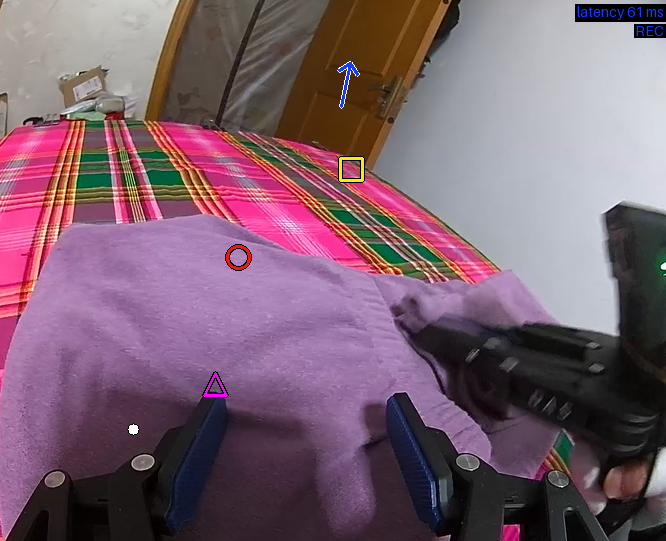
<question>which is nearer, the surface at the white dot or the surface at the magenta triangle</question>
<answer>Between the surface at the white dot and the surface at the magenta triangle, the one that comes first in depth is the surface at the white dot.</answer>
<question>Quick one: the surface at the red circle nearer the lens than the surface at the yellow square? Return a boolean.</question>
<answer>True</answer>
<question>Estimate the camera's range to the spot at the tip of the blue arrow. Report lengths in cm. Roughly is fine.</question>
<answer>The distance from the camera to the spot at the tip of the blue arrow comes out to 130cm.</answer>
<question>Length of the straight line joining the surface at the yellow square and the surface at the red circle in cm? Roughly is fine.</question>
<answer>The estimated distance from the surface at the red circle to the surface at the yellow square is 54cm.</answer>
